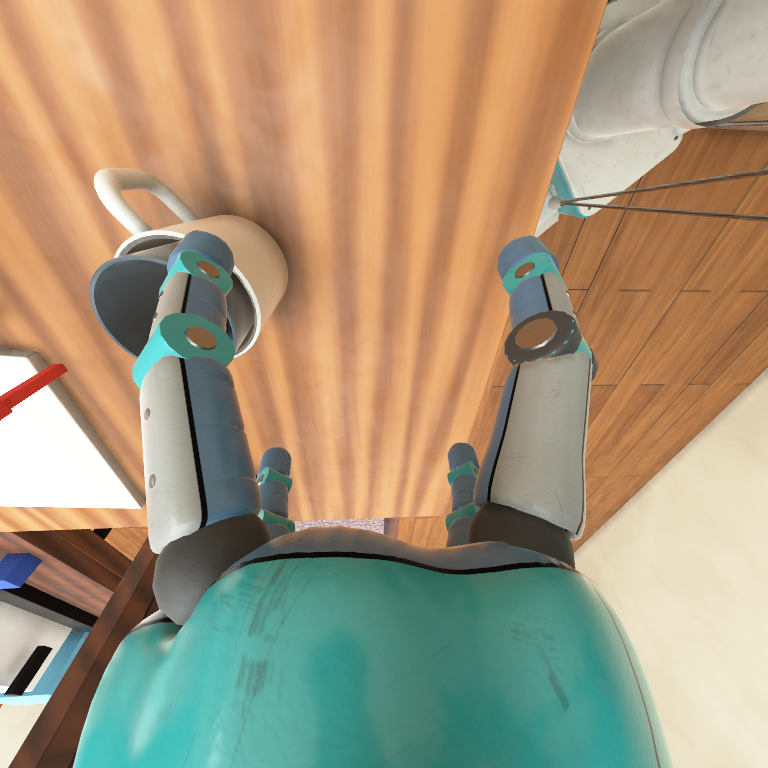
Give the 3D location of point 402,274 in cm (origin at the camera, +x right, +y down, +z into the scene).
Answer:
(1.8, -10.6, 26.6)

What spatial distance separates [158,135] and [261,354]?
0.186 m

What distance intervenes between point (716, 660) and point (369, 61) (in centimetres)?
302.3

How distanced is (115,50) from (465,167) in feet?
0.791

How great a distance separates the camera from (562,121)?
0.204m

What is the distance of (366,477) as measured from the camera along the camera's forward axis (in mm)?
464

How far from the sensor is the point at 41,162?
0.669ft

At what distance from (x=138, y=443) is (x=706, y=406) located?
7.980 feet

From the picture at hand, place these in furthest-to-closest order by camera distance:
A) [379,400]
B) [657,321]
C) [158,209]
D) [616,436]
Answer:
[616,436], [657,321], [379,400], [158,209]

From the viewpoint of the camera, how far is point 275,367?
1.058 ft

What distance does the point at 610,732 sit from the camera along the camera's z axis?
0.026 metres

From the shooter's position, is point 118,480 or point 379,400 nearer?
point 379,400

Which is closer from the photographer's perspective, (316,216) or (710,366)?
(316,216)

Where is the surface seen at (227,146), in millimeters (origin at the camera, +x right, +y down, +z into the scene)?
(-116, -176, 204)

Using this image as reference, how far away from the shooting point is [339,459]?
1.415ft

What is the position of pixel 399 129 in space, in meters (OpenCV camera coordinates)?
(0.011, -0.187, 0.203)

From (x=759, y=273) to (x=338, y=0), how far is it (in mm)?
1779

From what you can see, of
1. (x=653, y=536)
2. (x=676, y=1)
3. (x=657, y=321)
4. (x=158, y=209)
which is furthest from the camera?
(x=653, y=536)

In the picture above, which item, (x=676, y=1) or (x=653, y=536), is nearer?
(x=676, y=1)

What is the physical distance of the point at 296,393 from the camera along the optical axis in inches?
13.68

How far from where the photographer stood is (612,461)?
1.812 m

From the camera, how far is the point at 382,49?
0.179 meters

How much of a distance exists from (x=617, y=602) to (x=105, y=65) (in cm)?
354.6
